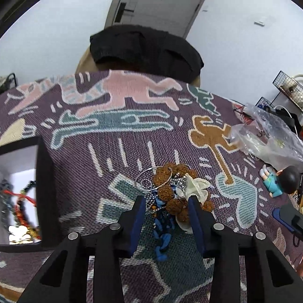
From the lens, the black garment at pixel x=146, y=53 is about 46.4 cm away.
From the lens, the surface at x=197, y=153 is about 25.1 cm away.
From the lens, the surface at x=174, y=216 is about 15.5 cm away.
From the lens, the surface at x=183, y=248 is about 14.2 cm away.
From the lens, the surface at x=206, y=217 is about 8.1 cm away.
